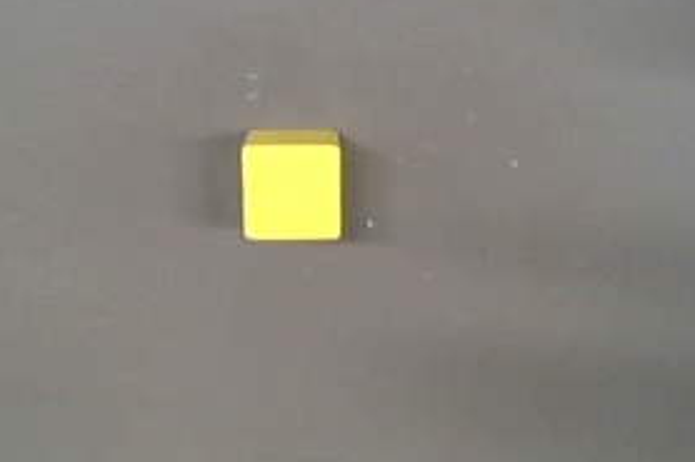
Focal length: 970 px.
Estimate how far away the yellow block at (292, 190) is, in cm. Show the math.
Real size ≈ 5.7 cm
Endpoints: (292, 131), (292, 240)
Size in pixels = 240 - 131 = 109 px
Depth = focal length × real size / size in pixels = 970 × 5.7 / 109 = 50.7 cm
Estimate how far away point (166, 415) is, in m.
0.576
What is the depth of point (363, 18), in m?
0.525
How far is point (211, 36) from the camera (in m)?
0.532
